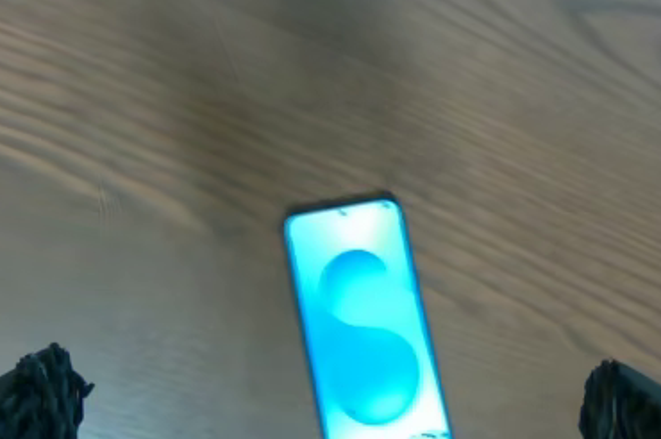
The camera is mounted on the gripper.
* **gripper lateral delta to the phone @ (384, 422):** right 3.1 cm
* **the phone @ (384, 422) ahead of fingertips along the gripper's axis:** 16.9 cm
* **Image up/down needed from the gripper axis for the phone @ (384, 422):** down
